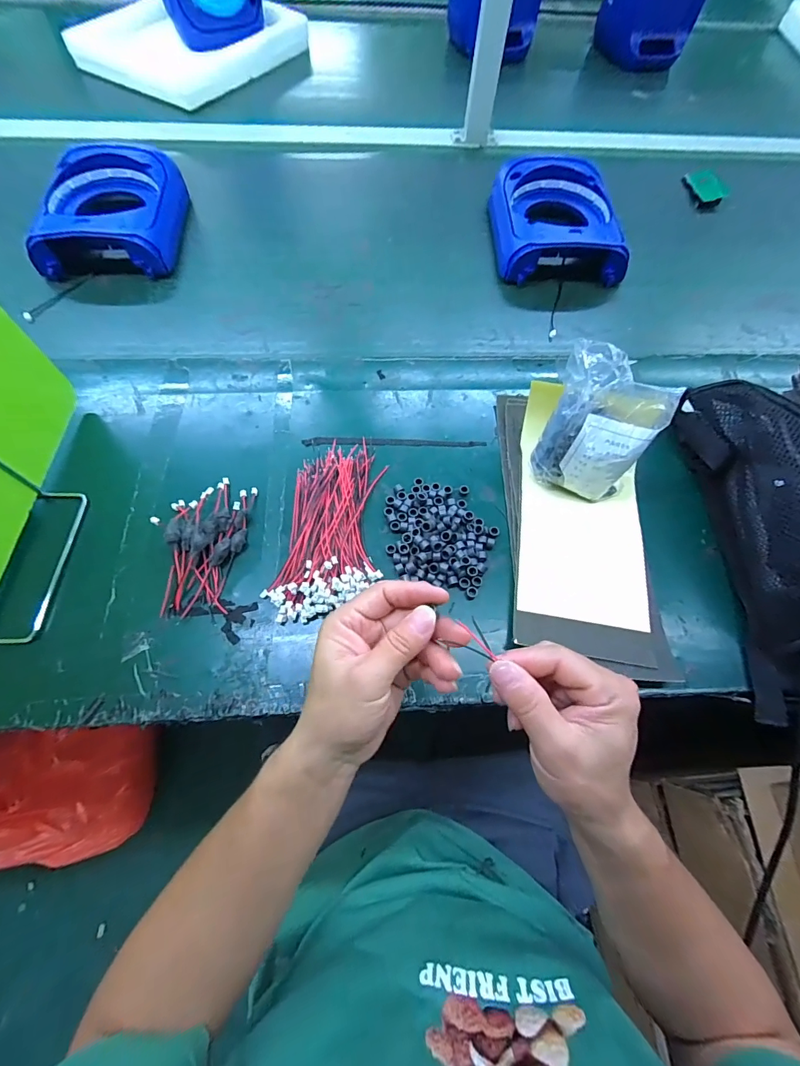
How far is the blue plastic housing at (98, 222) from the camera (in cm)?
59.2
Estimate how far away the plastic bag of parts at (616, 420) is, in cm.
39.9
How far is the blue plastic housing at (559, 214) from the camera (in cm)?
61.8
